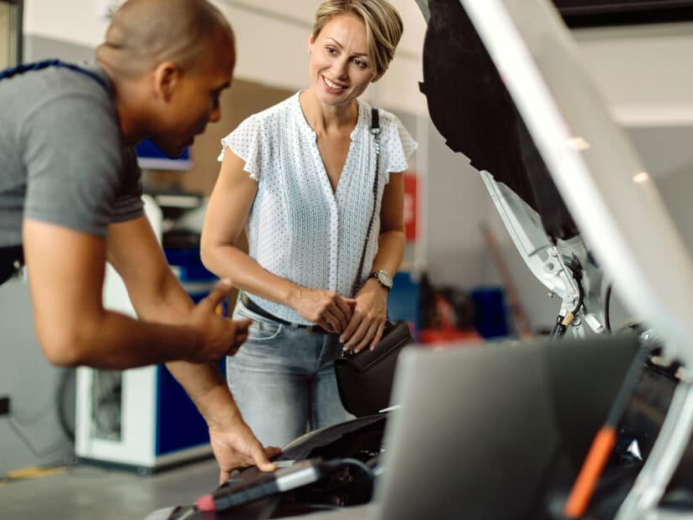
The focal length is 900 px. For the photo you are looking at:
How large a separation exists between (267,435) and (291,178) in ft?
2.01

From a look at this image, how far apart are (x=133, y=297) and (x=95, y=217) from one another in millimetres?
424

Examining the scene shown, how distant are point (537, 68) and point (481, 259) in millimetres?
10032

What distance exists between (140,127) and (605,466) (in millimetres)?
880

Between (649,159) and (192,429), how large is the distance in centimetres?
615

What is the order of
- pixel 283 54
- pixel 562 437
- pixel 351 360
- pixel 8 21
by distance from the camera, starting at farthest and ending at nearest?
pixel 283 54, pixel 8 21, pixel 351 360, pixel 562 437

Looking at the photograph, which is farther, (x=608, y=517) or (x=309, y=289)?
(x=309, y=289)

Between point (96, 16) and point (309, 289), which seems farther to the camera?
point (96, 16)

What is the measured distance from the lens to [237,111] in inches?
249

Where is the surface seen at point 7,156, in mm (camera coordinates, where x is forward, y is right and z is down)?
(1201, -457, -140)

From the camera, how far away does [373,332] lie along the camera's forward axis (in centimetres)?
215

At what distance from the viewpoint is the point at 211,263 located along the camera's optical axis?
215cm

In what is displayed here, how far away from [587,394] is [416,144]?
1.37 metres

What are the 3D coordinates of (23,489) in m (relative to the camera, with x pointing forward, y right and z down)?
(4.59, -1.66, 1.18)

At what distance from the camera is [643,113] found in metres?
9.34

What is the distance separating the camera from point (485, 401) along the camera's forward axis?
987mm

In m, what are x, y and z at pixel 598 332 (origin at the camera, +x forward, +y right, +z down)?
(1.94, 0.54, 0.15)

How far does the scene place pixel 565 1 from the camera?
7.70 metres

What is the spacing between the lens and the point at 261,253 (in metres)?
2.23

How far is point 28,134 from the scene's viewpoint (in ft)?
3.83

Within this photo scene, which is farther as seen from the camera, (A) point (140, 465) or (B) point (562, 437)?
(A) point (140, 465)

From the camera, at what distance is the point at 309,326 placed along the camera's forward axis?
2.16 metres

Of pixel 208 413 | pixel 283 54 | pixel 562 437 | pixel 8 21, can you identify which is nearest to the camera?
pixel 562 437
